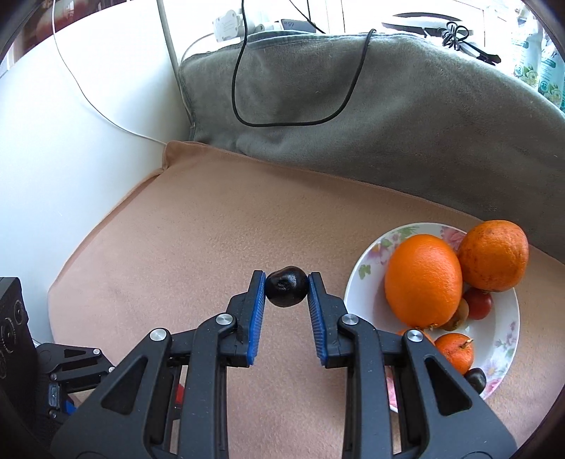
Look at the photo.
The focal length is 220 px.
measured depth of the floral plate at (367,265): 0.168 meters.
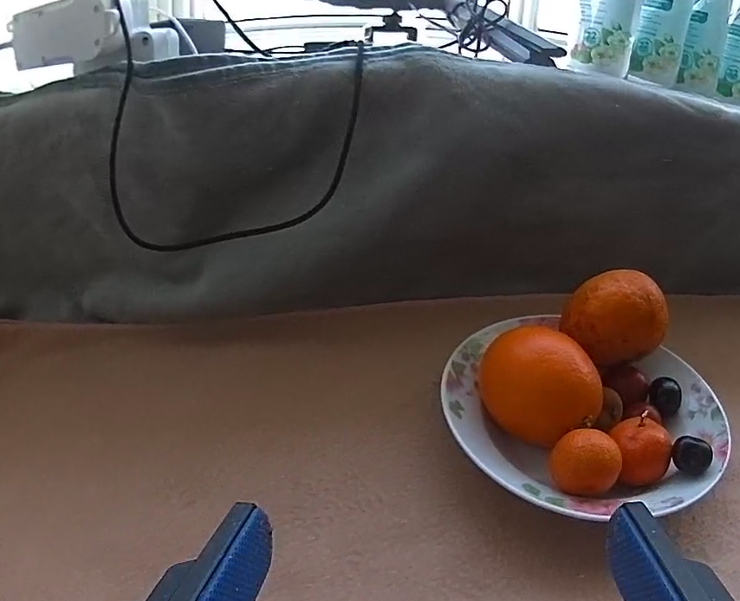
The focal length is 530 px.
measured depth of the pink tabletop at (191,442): 0.301 meters.
